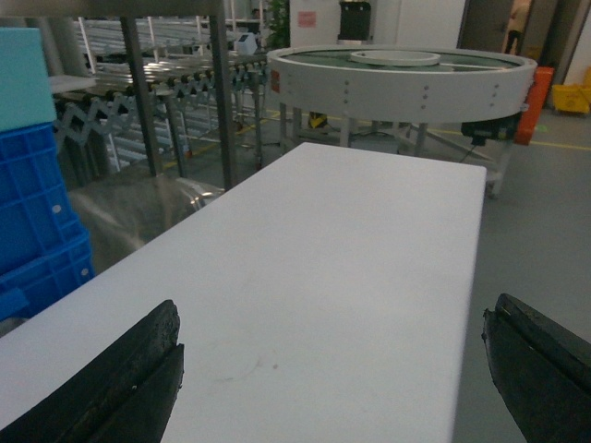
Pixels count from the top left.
From where this photo was taken, how far away is the spot at pixel (399, 335)? (in m) A rough figure will do.
I'd say 0.43 m.

The spot at pixel (226, 62) is how far from the spot at pixel (398, 281)? (in m) A rough figure will do.
Roughly 0.96 m.

Is the spot at pixel (269, 356) at less than 0.2 m from the camera?
No.

I'd like the distance from the camera to the spot at pixel (398, 281). (in m) A rough figure will do.
0.53 m.

